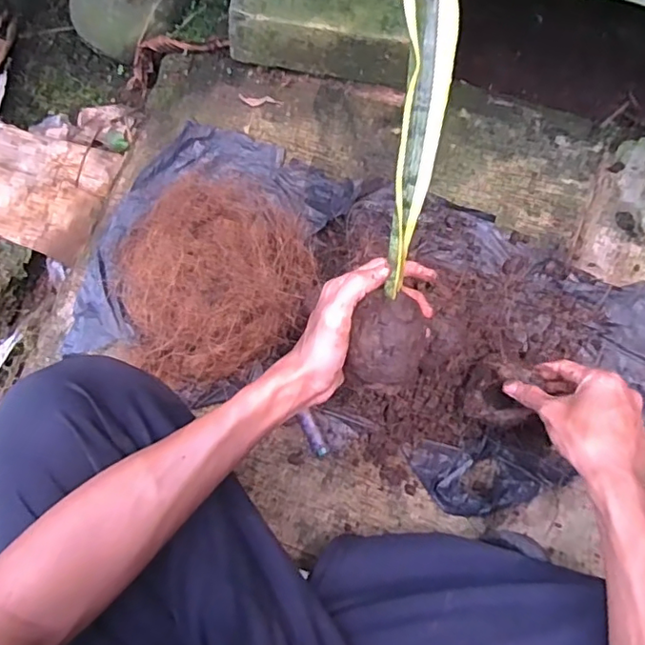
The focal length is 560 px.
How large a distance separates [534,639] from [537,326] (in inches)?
12.88

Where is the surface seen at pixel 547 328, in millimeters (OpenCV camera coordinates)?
(248, 4, 656)

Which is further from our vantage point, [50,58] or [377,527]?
[50,58]

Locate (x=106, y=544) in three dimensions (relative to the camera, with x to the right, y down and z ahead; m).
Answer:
(-0.137, 0.138, 0.347)

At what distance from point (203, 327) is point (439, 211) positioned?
321 millimetres

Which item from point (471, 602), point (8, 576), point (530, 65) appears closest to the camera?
point (8, 576)

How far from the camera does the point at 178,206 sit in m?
0.618

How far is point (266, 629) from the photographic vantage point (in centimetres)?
43.7

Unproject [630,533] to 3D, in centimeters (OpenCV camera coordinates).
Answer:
(20.3, 13.9, 40.4)

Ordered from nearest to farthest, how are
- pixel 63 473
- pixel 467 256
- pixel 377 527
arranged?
1. pixel 63 473
2. pixel 377 527
3. pixel 467 256

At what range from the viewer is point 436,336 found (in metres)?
0.571

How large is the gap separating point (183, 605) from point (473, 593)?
0.745 feet

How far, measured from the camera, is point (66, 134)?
73.5 centimetres

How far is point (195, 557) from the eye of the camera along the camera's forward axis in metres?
0.409

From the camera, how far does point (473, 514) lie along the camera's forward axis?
1.950 ft

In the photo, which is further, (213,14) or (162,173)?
(213,14)

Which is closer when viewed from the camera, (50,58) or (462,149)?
(462,149)

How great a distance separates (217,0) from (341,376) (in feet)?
1.985

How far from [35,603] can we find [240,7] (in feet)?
2.054

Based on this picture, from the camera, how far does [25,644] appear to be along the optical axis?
31.3 centimetres

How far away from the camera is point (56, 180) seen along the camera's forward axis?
0.670 metres

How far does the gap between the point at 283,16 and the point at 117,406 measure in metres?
0.493

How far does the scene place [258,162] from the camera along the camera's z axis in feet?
2.229
